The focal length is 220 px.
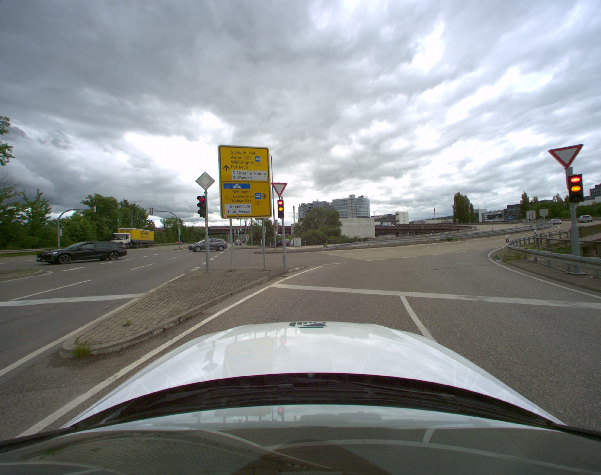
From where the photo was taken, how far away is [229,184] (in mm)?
10013

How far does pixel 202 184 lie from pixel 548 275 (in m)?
13.4

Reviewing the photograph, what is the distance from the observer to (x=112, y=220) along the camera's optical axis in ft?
147

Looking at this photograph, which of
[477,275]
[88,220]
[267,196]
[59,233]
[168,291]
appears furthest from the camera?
[88,220]

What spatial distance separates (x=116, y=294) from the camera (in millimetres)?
6403

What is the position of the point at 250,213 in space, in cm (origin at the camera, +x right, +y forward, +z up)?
(-244, 1020, 104)

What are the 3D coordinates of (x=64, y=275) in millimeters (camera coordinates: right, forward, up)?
(-10824, 10134, -1757)

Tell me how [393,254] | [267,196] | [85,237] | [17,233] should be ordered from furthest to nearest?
[85,237] → [17,233] → [393,254] → [267,196]

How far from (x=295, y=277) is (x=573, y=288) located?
7.98 meters

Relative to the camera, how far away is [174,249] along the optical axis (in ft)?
118

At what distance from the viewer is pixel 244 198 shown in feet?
33.5

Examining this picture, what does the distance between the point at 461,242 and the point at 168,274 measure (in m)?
30.5

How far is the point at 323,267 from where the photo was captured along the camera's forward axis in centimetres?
1156

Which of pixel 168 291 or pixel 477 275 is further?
pixel 477 275

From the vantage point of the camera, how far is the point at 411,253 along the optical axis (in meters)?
18.0

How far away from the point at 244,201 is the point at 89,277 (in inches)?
283

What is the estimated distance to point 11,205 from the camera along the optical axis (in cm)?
2709

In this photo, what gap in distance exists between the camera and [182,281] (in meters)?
7.29

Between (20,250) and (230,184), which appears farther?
(20,250)

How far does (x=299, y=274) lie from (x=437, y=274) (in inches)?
210

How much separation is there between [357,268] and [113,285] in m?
9.48

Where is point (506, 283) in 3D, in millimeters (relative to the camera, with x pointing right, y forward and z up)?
(6056, 6752, -1399)
